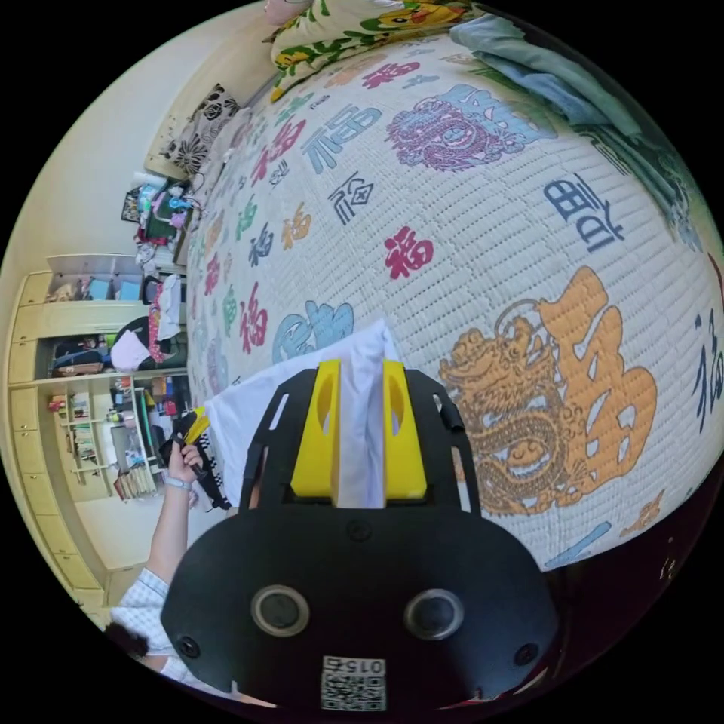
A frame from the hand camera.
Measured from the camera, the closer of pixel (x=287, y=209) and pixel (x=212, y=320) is pixel (x=287, y=209).
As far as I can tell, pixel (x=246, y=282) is fifteen inches from the camera.
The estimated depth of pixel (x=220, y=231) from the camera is twenty-one inches.
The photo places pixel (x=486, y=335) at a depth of six inches.
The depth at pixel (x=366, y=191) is eight inches.
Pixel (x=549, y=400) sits five inches from the camera.
